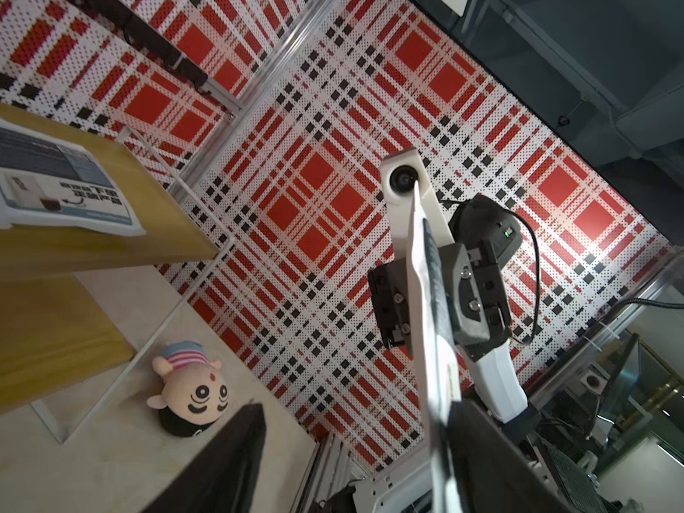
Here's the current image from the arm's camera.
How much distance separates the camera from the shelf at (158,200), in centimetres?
35.9 cm.
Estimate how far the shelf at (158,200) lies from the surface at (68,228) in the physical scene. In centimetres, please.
13.5 cm.
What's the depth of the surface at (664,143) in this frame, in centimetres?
208.8 cm.
